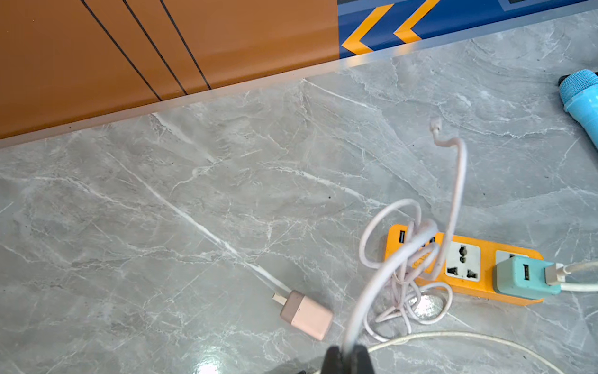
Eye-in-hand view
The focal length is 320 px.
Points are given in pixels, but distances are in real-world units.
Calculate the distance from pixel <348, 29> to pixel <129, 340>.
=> About 44.5 cm apart.
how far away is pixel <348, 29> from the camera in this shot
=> The depth is 45.4 cm.
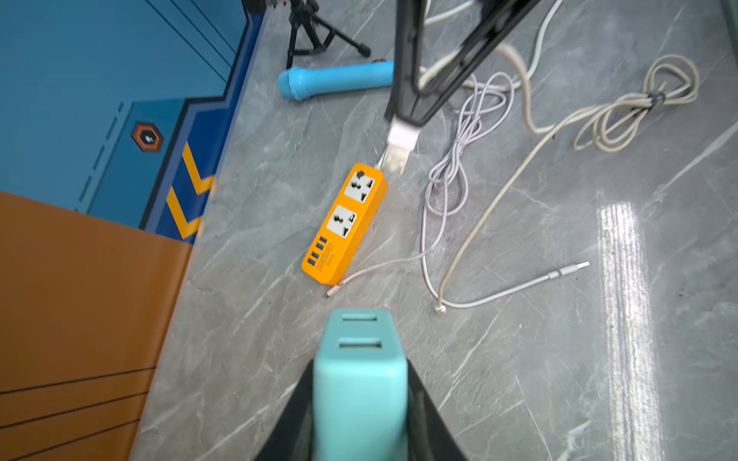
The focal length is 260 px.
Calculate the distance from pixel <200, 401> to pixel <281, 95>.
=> About 49.8 cm apart.
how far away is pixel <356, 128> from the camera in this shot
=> The depth is 41.8 cm.
